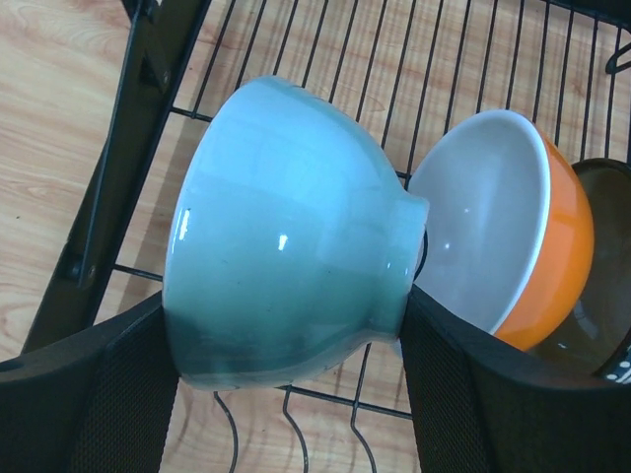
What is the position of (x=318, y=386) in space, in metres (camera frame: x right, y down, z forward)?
(0.002, 0.084, 0.236)

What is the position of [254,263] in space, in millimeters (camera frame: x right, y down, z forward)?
(-15, 7, 107)

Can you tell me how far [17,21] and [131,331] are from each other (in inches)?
10.10

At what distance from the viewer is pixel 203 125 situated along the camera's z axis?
10.05 inches

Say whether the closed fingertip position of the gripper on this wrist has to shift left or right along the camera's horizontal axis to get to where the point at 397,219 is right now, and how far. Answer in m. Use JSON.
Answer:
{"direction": "right", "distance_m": 0.032}

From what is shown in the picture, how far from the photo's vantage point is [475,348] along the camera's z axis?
88mm

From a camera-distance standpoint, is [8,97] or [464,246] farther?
[8,97]

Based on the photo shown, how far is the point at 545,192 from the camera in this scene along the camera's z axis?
13.9 cm

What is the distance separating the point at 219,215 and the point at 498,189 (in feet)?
0.42

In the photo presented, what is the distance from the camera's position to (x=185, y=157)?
0.25 meters

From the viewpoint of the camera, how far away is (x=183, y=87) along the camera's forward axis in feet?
0.85

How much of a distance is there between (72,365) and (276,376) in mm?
60

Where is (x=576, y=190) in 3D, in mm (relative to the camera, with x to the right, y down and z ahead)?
(95, -17, 154)

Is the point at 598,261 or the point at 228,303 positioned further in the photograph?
the point at 598,261

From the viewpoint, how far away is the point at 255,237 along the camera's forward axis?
0.351 feet

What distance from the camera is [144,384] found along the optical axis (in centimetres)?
10.5

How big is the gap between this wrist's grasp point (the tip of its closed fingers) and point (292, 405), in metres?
0.11

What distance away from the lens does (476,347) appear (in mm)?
88

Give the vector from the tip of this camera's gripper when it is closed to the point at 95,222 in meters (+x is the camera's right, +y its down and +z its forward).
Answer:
(-0.082, -0.024, 0.021)

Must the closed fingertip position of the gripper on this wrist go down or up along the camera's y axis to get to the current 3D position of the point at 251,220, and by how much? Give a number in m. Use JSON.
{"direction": "up", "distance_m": 0.023}

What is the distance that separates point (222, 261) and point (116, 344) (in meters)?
0.03

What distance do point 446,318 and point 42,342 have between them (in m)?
0.15

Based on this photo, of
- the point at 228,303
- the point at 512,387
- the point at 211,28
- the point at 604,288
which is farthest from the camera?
the point at 211,28

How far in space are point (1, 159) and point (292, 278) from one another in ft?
0.72

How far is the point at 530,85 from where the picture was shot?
290 mm

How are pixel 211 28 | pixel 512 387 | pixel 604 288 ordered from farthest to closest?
pixel 211 28 > pixel 604 288 > pixel 512 387
